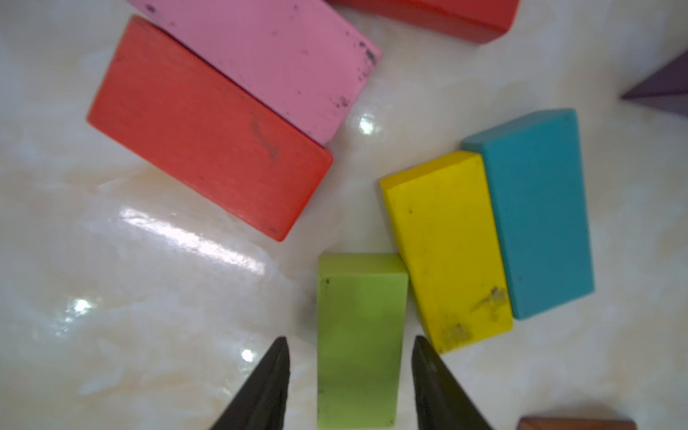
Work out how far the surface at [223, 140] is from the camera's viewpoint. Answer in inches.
2.8 in
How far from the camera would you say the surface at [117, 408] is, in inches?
4.5 in
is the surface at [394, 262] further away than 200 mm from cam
no
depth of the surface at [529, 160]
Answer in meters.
0.078 m
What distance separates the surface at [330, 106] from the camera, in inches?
2.7 in
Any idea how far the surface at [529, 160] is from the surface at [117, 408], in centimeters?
17.3 cm
